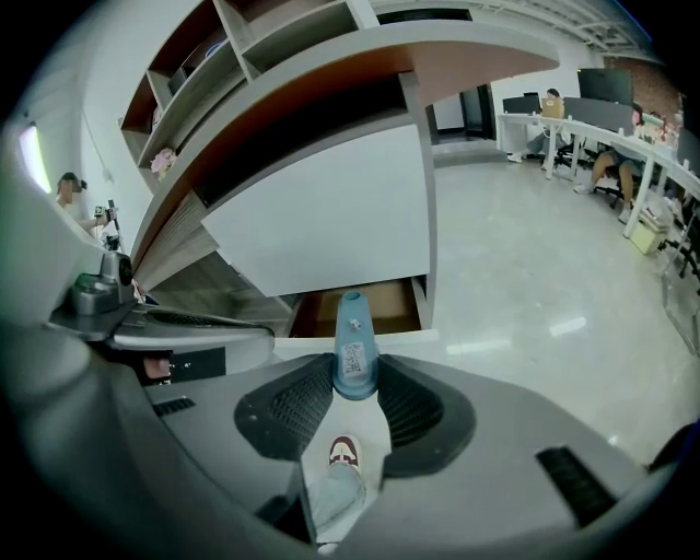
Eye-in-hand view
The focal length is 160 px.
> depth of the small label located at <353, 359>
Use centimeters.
approx. 11.0 cm
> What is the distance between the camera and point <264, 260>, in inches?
approx. 6.2 in
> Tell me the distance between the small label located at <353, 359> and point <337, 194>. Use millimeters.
approx. 116 mm
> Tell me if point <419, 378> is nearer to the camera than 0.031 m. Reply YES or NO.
NO
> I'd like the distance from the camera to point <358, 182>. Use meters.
approx. 0.100 m
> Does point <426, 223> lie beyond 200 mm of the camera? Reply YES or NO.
NO
